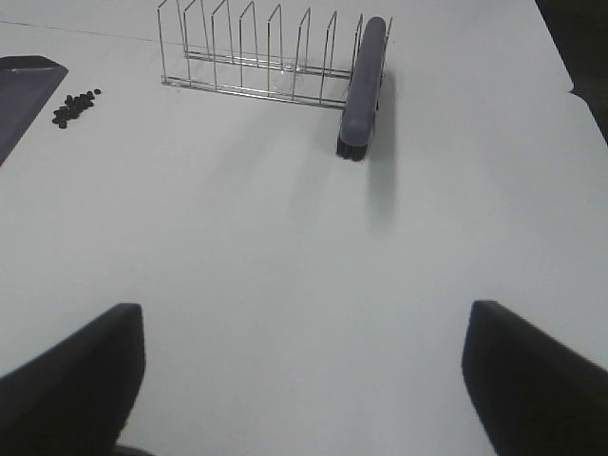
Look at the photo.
Let me know the depth of the point at (x=493, y=294). Use mm. -> About 438 mm from the camera.
is the point at (x=340, y=346) closer than 760 mm to the camera -> Yep.
Give an estimate of the distance between the point at (x=251, y=320) and the point at (x=124, y=198). Use mm. -> That's roughly 206 mm.
How far into the scene is the point at (x=251, y=320), counting from the camera, in mm? -> Its depth is about 408 mm.
Q: distance between the point at (x=47, y=198) and the point at (x=340, y=346), in mm? -> Looks like 341 mm.
What depth would a depth sensor at the camera report for the point at (x=265, y=206), in mm? -> Estimated at 507 mm.
How much distance separates the camera from the point at (x=124, y=198), in mm? -> Depth: 506 mm.
Distance from the point at (x=265, y=206) to the point at (x=376, y=62), in mm? -> Approximately 196 mm.
